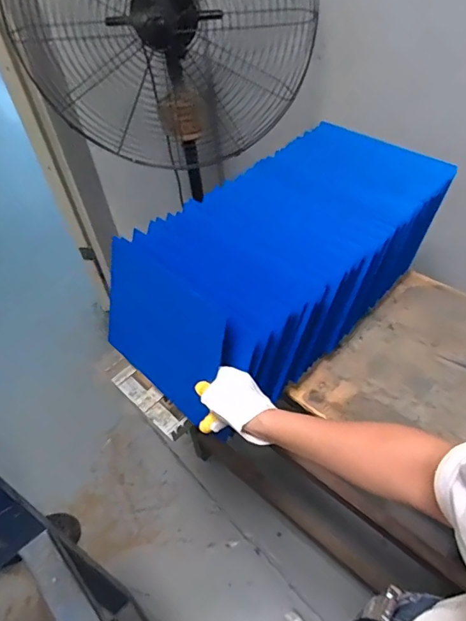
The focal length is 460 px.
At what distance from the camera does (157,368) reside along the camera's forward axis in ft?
2.500

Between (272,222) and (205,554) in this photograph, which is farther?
(205,554)

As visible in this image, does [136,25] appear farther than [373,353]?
Yes

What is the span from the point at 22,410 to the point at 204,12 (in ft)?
5.484

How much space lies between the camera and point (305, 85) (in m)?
1.223

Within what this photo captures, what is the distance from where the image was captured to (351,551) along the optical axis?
1130 millimetres

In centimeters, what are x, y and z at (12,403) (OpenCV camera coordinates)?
(-93.7, 39.5, 196.8)

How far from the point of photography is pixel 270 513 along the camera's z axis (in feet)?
4.479

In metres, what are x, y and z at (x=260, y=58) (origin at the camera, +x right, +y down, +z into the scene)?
(0.061, -0.556, 1.022)

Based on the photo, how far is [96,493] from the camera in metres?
1.426

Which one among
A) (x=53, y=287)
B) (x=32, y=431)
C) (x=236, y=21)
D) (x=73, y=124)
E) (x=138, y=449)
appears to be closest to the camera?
(x=236, y=21)

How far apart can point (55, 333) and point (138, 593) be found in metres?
1.303

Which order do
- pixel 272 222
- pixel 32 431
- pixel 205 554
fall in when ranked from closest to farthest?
pixel 272 222 → pixel 205 554 → pixel 32 431

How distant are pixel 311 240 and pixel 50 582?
65.4 cm

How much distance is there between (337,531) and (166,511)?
0.526 metres

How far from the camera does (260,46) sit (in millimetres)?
1010

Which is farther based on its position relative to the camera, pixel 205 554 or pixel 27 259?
pixel 27 259

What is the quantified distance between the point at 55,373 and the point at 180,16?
1599mm

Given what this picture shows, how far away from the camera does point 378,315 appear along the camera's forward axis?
2.870ft

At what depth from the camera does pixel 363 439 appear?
0.444 metres

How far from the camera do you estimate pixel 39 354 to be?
212.3 centimetres

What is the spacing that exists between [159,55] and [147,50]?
0.029m

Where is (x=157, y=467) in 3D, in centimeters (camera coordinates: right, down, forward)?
(-25.7, 53.9, 158.0)
